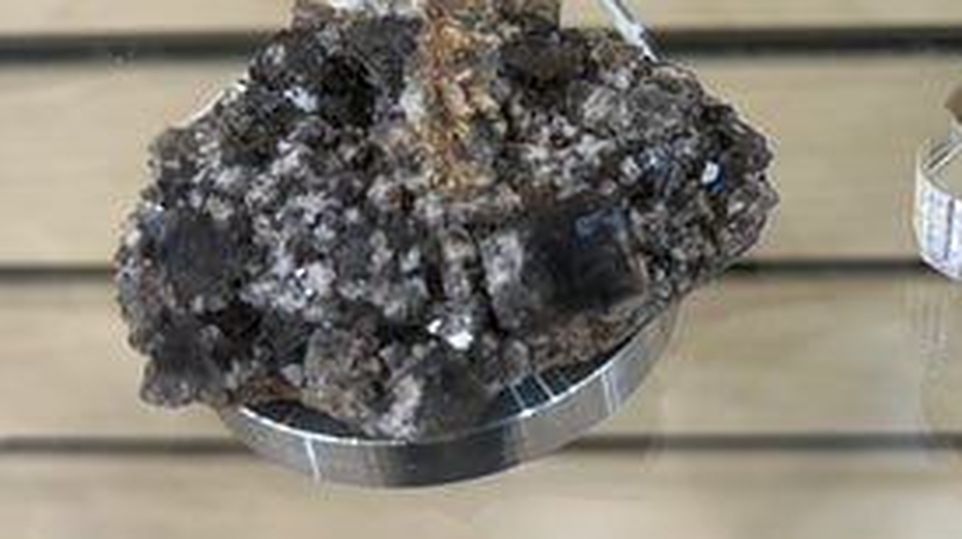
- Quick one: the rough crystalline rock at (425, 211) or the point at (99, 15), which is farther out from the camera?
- the point at (99, 15)
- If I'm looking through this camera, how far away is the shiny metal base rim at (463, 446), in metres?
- 0.384 m
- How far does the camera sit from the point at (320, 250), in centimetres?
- 36.0 cm
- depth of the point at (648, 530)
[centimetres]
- 38.9 cm
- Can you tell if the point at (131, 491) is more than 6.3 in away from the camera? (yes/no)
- yes
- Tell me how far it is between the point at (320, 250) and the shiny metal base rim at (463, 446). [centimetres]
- 4.4 cm
